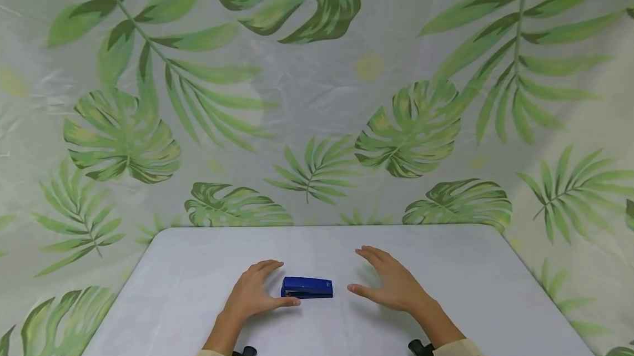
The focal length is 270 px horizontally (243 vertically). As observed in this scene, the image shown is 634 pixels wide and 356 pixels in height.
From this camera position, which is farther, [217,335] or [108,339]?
[108,339]

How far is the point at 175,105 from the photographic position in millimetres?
542

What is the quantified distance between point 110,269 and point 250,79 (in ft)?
1.836

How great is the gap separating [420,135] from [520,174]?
0.304 m

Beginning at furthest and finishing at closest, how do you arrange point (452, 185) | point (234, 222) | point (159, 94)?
point (234, 222) > point (452, 185) > point (159, 94)

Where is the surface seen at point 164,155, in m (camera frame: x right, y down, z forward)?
(-0.355, -0.058, 0.616)

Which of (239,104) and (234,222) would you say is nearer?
(239,104)

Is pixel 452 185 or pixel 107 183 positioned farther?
pixel 452 185

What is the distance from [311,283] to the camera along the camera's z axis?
600mm

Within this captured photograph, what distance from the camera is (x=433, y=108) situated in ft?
1.810

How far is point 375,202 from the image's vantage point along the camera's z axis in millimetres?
737

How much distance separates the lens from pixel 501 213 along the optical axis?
767mm

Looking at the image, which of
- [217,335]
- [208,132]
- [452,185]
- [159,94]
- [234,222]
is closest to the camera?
[217,335]

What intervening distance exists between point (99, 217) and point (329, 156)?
516 millimetres

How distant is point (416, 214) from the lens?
776 mm

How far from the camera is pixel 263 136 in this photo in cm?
57.5

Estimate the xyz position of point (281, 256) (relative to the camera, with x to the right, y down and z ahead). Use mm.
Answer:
(-95, 234, 705)

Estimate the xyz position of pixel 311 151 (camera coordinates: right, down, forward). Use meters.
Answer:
(-0.012, -0.065, 0.599)

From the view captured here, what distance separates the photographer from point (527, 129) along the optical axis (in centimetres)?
59.1

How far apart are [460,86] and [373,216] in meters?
0.426

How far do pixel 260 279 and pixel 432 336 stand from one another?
336 mm

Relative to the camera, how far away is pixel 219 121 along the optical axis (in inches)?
21.90

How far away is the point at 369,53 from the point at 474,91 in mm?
219
